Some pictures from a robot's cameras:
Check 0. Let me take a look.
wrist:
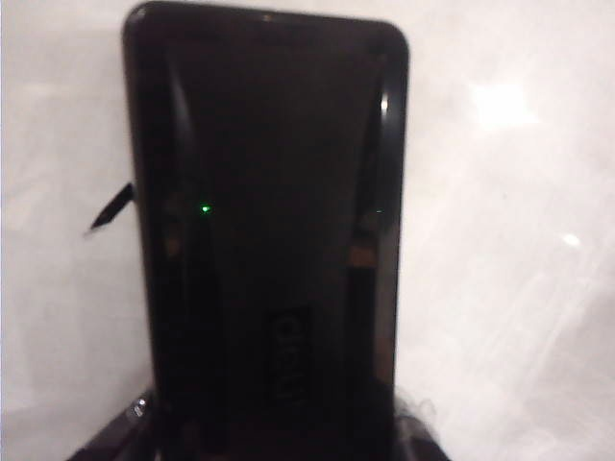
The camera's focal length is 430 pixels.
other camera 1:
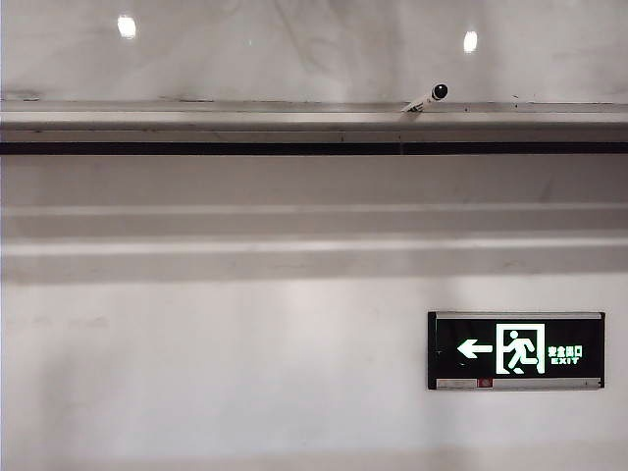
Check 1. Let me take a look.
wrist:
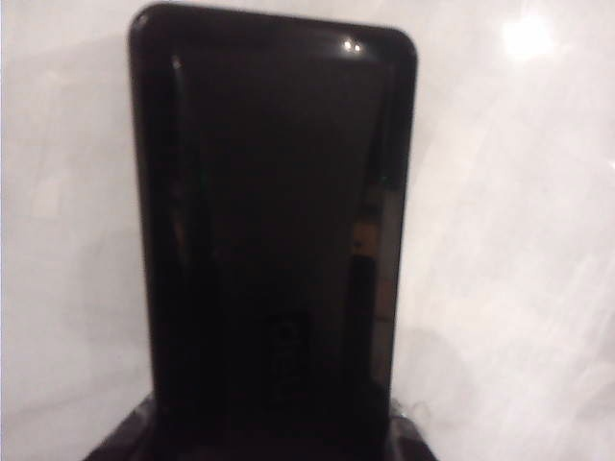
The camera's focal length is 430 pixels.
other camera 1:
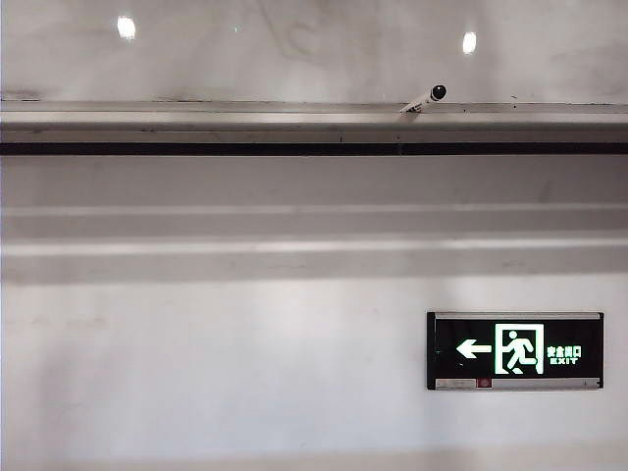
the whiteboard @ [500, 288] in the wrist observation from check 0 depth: 13.6cm.
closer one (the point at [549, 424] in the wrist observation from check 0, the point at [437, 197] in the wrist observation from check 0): The point at [437, 197] in the wrist observation from check 0.
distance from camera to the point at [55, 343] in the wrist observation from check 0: 9.8cm.
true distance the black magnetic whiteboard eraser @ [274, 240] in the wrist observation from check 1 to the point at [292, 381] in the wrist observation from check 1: 3.0cm.
